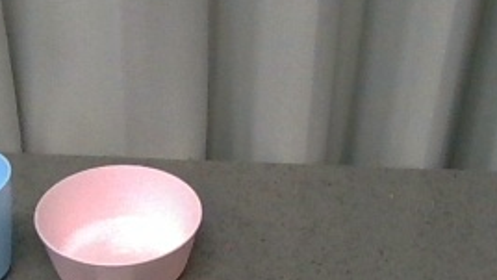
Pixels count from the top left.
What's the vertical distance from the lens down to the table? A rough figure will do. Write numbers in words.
three hundred fifty-eight millimetres
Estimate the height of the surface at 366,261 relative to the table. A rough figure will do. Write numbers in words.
zero millimetres
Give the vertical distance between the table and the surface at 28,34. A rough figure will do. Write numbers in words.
one hundred sixteen millimetres
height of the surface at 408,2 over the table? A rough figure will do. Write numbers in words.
one hundred forty-eight millimetres
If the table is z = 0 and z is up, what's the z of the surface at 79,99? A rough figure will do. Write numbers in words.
fifty-seven millimetres
